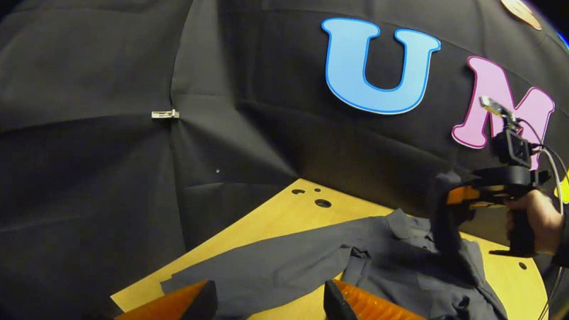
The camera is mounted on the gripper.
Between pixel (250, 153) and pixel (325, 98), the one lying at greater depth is pixel (250, 153).
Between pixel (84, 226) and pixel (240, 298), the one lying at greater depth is pixel (84, 226).
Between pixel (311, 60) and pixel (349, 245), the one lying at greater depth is pixel (311, 60).
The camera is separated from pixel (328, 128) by 692 millimetres.
